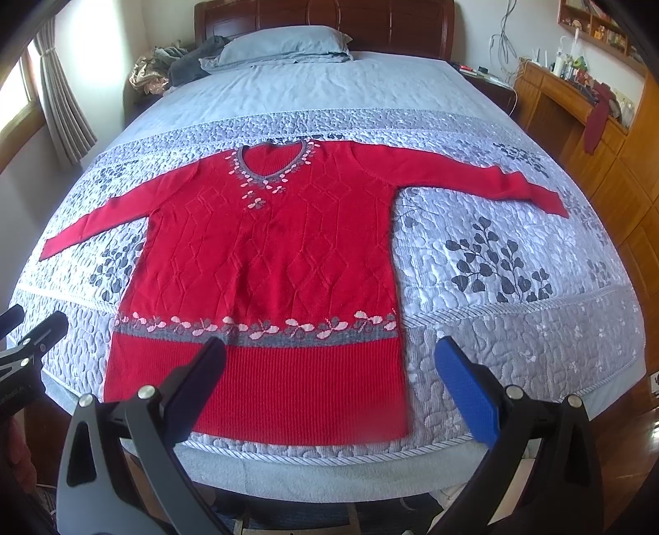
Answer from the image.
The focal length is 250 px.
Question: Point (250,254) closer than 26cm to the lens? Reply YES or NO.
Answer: NO

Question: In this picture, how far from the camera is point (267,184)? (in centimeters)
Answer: The depth is 44.5cm.

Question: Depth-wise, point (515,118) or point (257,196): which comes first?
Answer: The closer one is point (257,196).

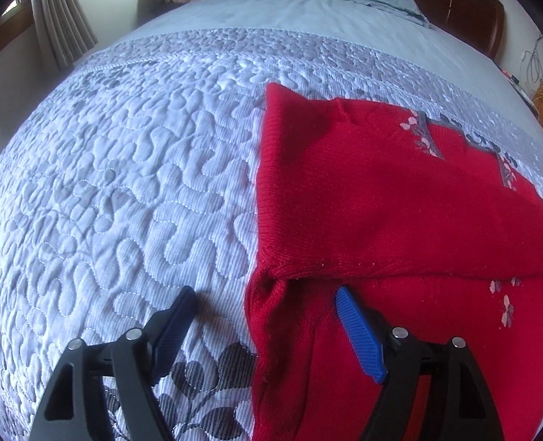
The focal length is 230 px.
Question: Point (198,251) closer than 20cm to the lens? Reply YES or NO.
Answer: YES

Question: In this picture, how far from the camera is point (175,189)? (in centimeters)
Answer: The depth is 14.4cm.

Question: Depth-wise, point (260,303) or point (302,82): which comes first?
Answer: The closer one is point (260,303).

